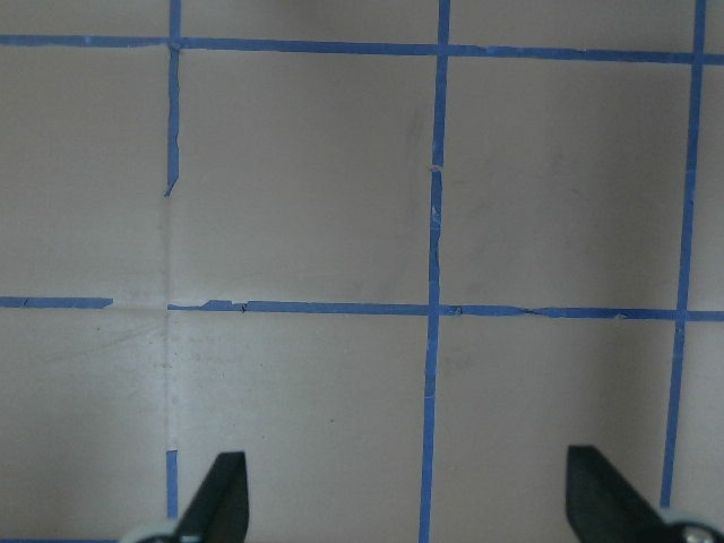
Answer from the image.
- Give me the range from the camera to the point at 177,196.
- 48.5 centimeters
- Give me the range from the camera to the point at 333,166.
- 48.6 centimeters
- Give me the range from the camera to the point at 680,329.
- 50.4 centimeters
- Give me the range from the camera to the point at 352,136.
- 48.4 centimeters
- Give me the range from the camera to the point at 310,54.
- 47.7 centimeters
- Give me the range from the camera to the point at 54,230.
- 48.5 centimeters
